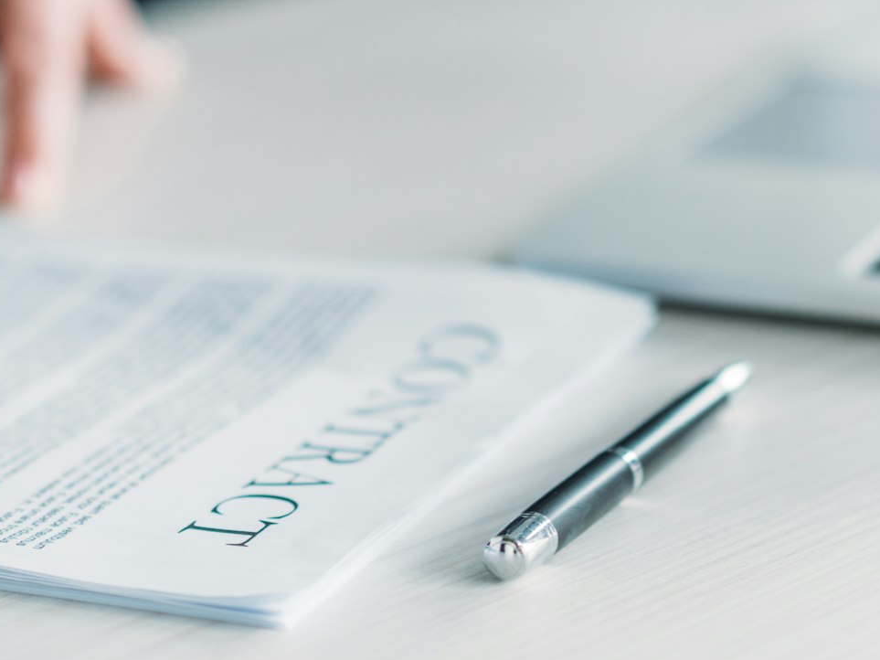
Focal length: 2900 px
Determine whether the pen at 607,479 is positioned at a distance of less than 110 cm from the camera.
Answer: Yep.
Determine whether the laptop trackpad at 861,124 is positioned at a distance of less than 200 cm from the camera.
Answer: Yep.
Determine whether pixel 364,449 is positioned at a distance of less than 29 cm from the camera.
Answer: Nope.
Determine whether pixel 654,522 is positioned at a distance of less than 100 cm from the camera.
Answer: Yep.
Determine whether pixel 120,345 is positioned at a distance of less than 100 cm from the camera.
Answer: Yep.
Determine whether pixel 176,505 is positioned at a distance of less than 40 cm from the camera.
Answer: Nope.
